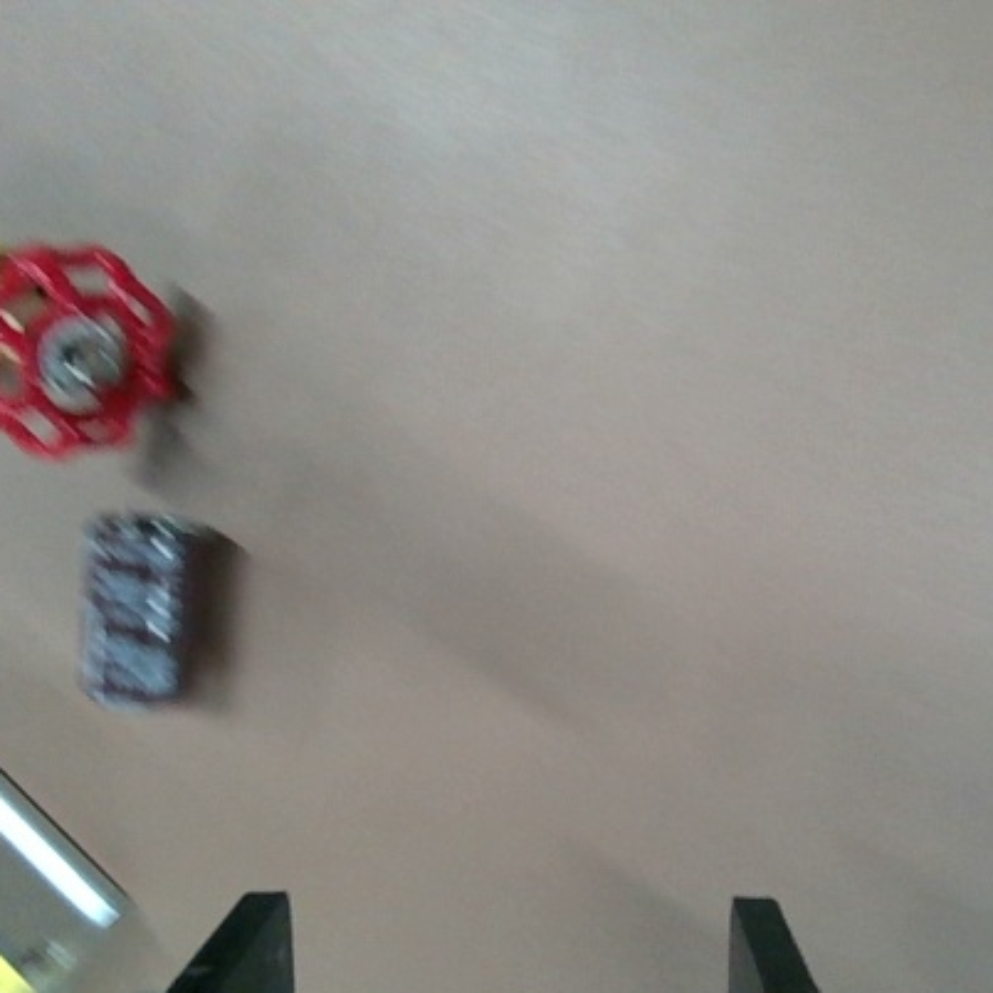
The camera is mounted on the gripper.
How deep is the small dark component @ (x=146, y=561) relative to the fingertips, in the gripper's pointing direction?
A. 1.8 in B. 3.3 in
B.
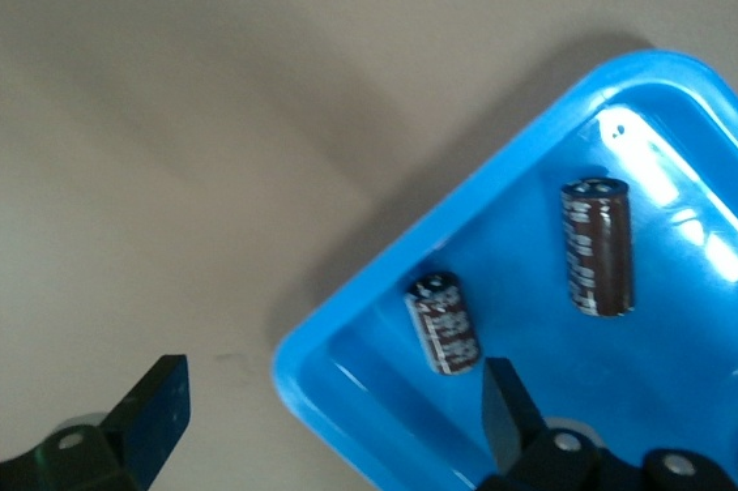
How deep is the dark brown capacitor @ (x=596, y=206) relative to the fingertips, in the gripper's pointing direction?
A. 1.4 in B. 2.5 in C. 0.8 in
B.
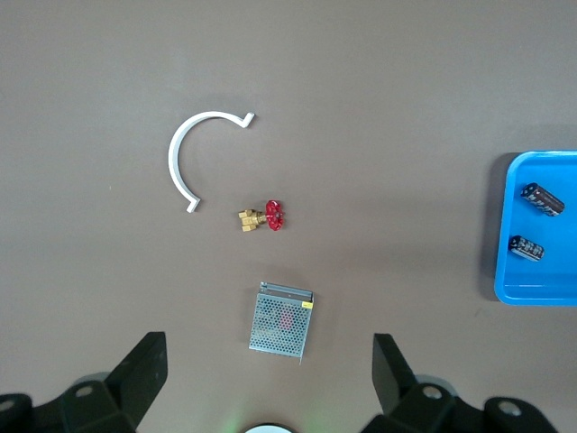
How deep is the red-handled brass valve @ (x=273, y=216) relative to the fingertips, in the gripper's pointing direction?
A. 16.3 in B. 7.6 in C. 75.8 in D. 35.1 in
A.
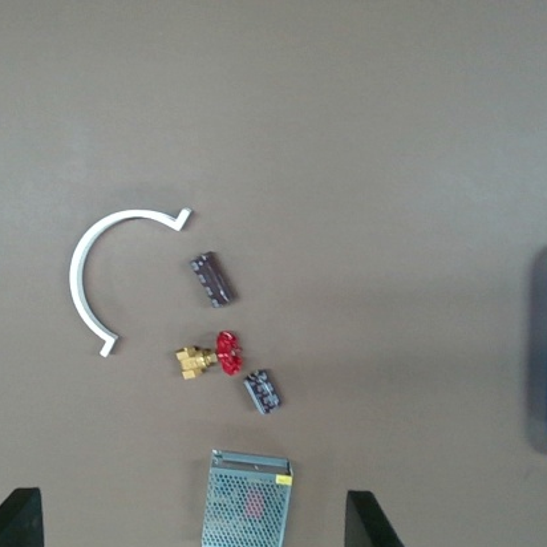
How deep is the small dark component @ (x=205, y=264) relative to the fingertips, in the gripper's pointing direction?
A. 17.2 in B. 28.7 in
A.
